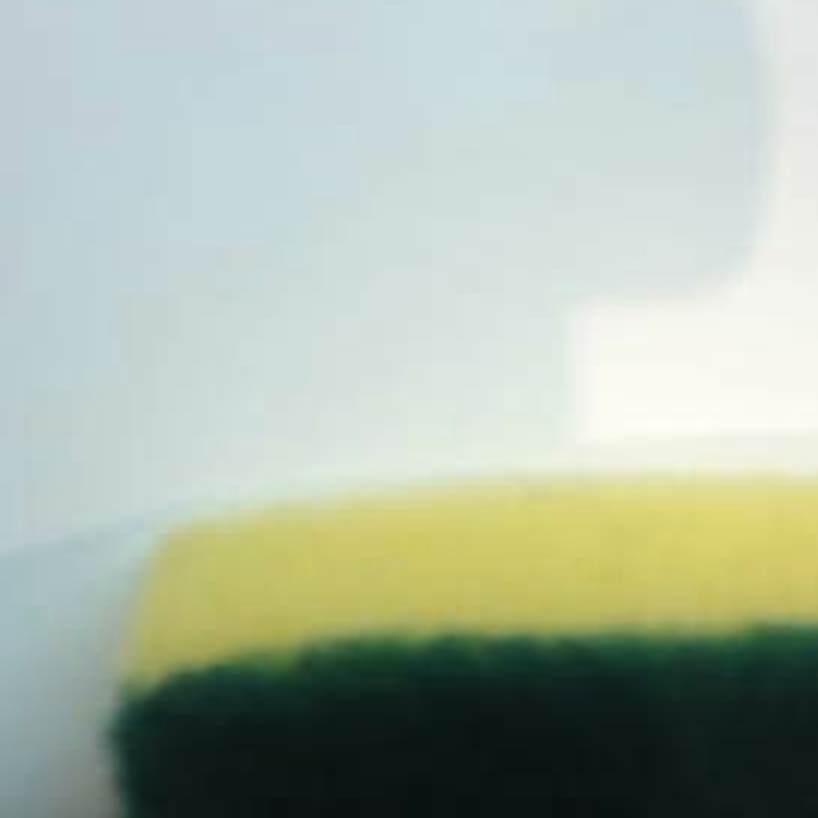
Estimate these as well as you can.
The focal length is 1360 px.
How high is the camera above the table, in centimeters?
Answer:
~9.1 centimeters
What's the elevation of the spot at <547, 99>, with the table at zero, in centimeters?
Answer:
~0.0 centimeters
